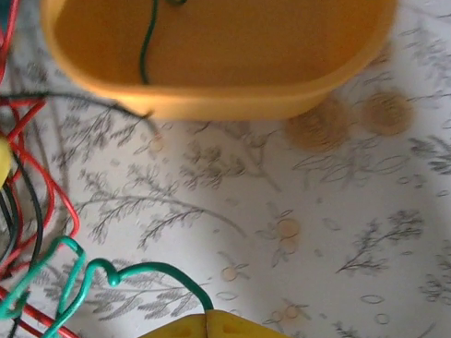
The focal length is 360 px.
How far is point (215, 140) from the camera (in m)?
0.22
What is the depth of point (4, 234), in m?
0.23
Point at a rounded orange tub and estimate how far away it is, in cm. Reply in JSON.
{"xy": [257, 46], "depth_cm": 22.0}
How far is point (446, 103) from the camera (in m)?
0.20
